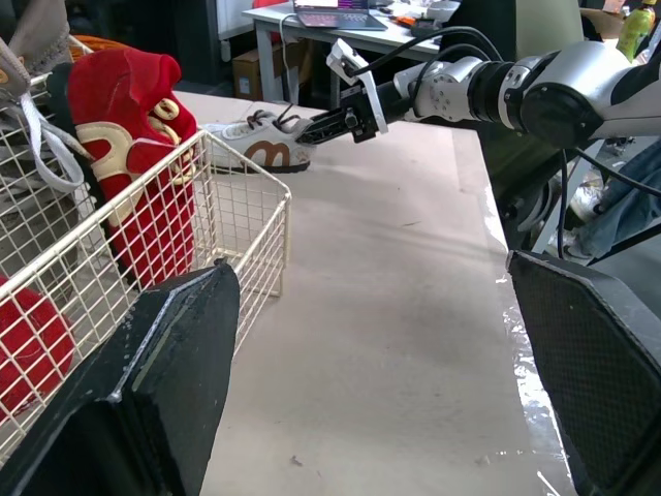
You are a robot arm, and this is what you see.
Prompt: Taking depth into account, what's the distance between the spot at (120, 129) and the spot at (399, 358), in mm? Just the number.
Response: 250

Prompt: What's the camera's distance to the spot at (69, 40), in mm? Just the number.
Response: 260

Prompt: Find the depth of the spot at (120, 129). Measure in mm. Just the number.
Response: 233

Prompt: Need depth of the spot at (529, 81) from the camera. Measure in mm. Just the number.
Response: 349

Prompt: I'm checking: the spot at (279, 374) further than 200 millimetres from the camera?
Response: yes

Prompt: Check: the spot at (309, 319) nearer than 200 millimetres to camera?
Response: no

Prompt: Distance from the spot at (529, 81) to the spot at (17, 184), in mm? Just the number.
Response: 386

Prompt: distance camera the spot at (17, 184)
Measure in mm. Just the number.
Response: 230

